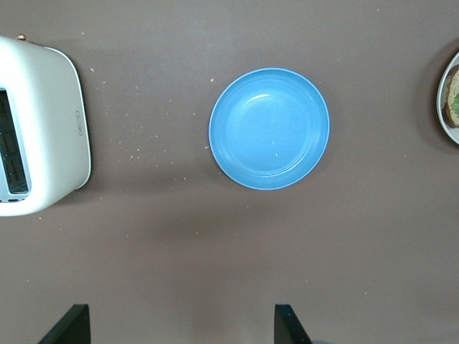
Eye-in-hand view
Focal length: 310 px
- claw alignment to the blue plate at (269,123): Right by 12cm, then up by 15cm
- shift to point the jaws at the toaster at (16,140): Left by 24cm, then up by 11cm
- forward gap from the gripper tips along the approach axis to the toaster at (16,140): 26cm
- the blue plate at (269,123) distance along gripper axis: 38cm
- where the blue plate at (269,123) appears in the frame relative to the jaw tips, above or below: Above
